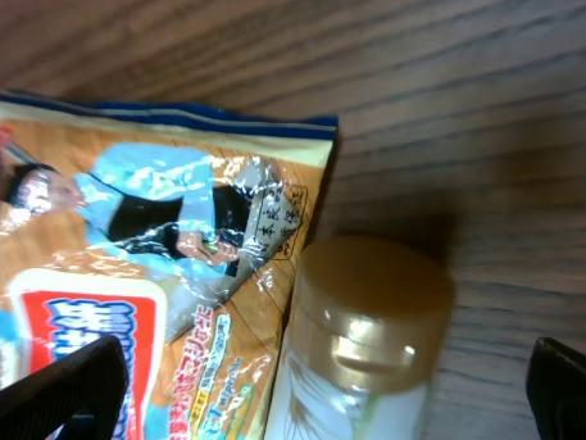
gripper approach offset of the red packet at column 73, row 307: 1.6 inches
